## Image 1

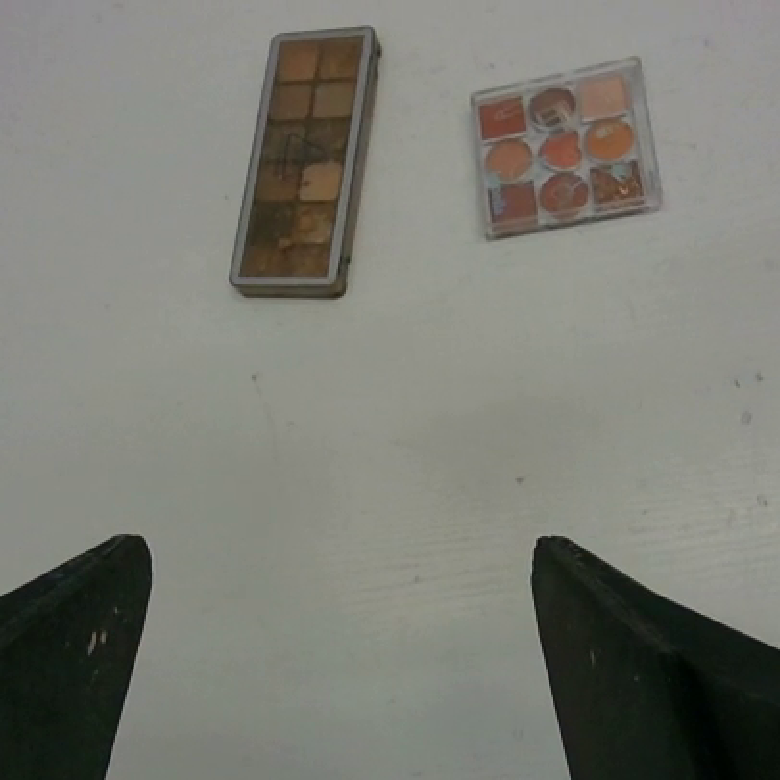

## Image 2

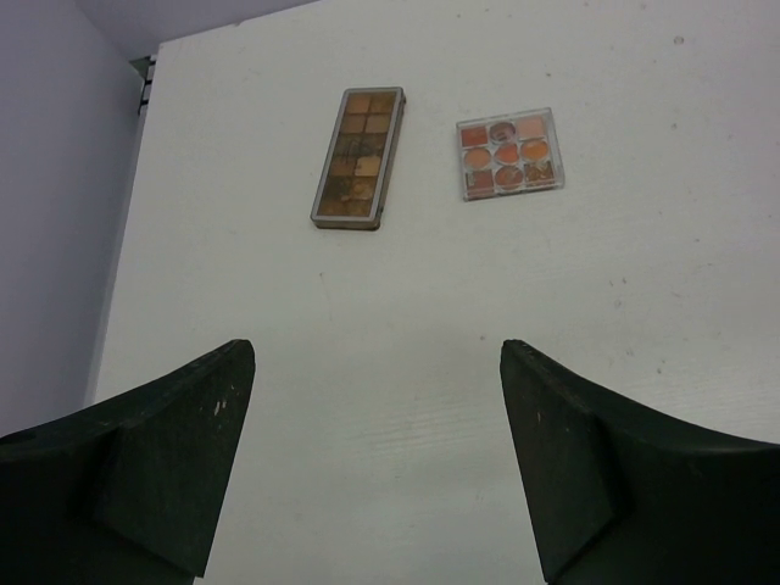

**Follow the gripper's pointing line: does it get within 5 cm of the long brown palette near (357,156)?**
no

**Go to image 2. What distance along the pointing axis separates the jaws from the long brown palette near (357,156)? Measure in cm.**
~23.6 cm

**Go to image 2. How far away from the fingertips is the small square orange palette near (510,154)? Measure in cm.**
~24.4 cm

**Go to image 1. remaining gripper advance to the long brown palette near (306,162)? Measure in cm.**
~23.7 cm

